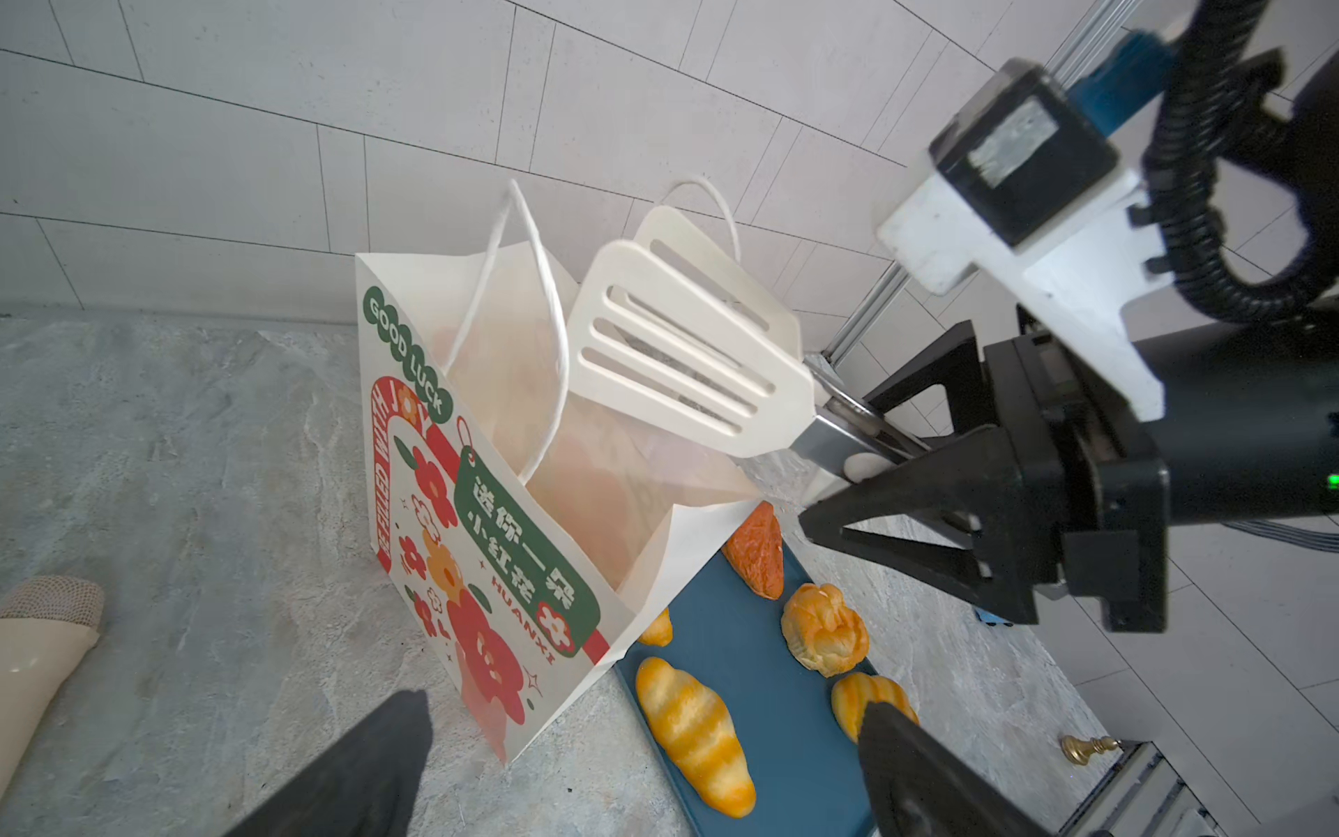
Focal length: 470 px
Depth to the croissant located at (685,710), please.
around 391mm

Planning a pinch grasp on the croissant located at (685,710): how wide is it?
around 60mm

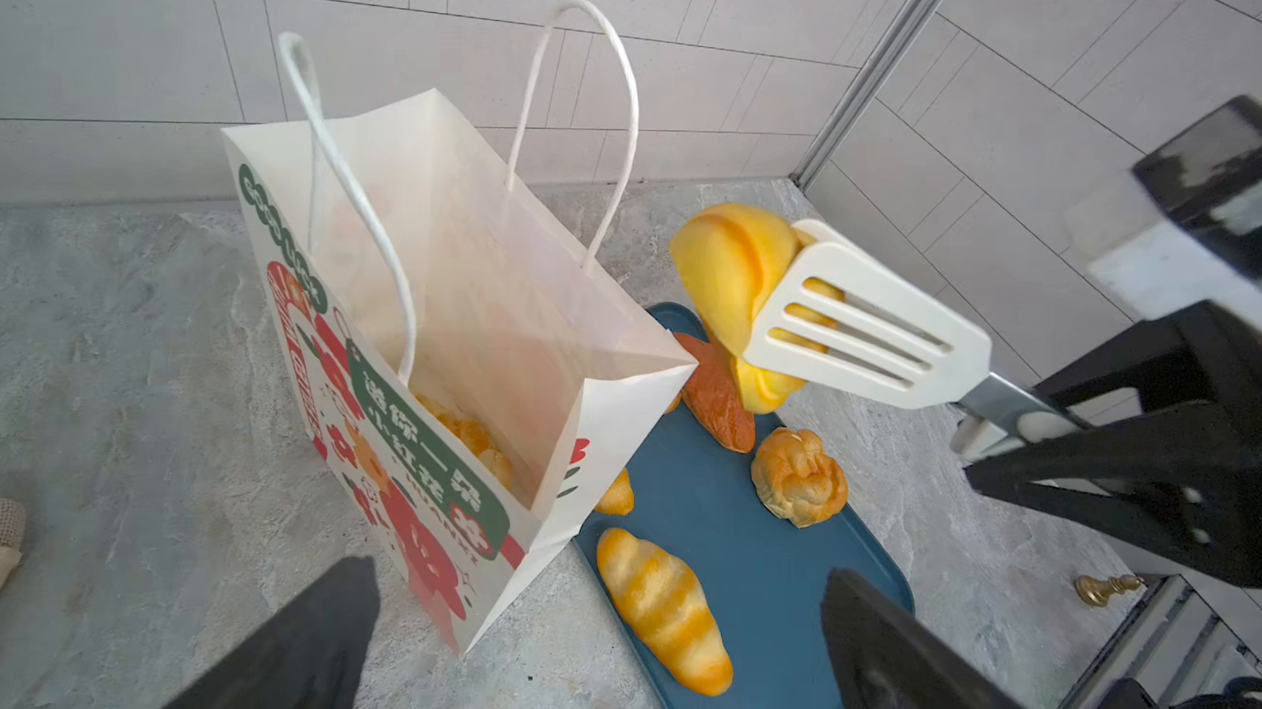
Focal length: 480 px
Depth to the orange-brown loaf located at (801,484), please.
around 452mm

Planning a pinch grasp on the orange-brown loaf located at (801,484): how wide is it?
around 80mm

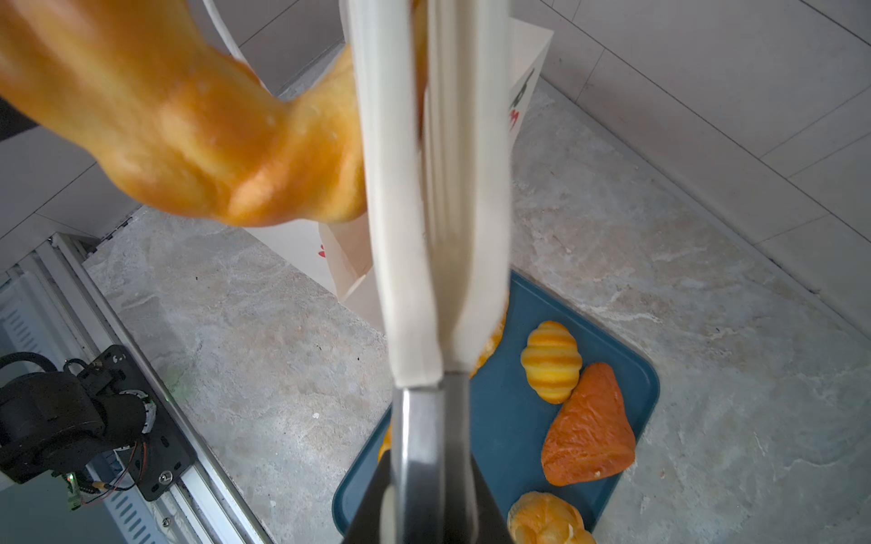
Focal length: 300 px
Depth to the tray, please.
around 393mm

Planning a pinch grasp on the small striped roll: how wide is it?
around 73mm

